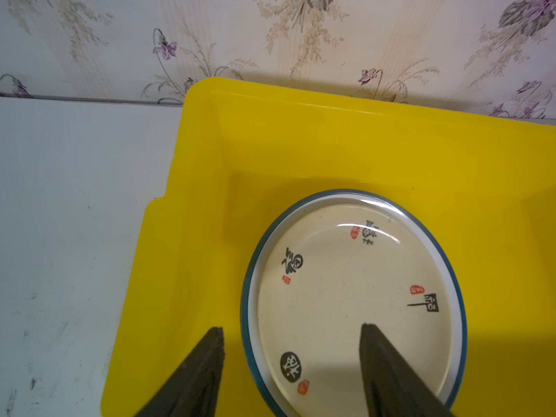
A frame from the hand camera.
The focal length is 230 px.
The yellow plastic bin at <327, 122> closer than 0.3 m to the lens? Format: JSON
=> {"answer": true}
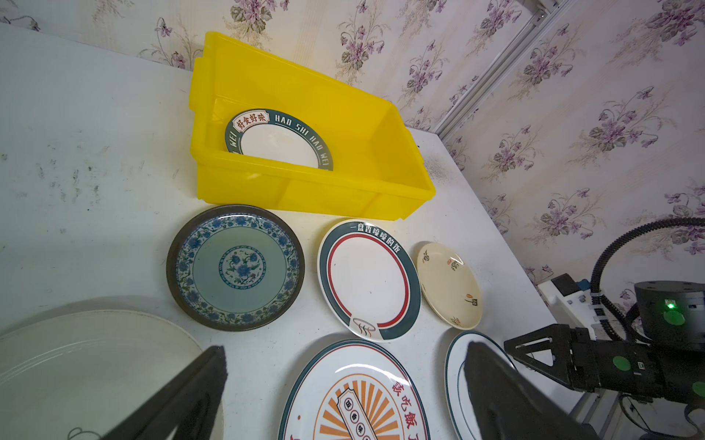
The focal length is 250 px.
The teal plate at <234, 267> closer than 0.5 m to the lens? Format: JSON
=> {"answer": true}
